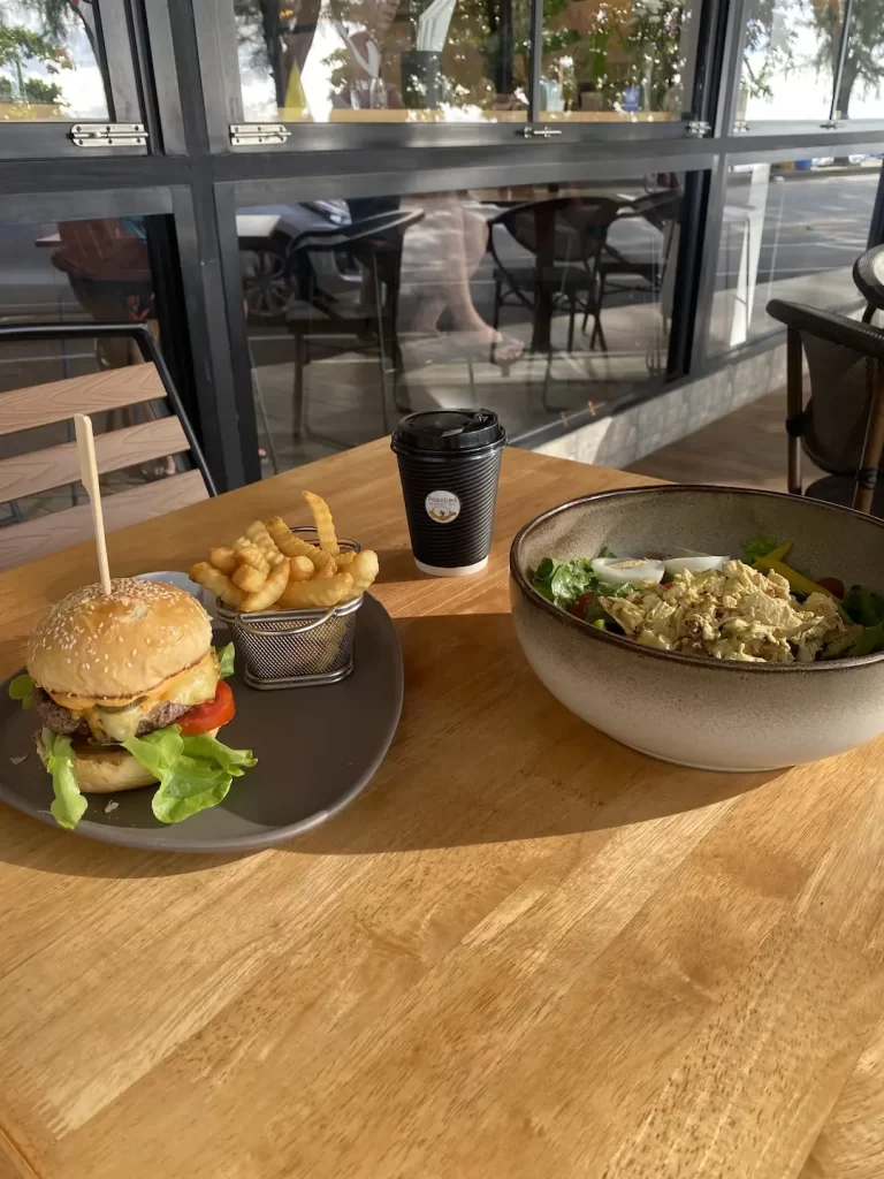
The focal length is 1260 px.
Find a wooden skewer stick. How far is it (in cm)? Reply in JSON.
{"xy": [93, 492], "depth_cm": 66.0}
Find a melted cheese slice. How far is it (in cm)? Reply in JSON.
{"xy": [143, 707], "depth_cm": 66.8}
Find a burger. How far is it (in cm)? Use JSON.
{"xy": [132, 698], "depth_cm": 66.4}
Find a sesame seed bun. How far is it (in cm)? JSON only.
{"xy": [116, 639], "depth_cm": 66.9}
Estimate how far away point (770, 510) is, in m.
0.828
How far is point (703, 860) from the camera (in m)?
0.633
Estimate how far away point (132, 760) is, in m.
0.659
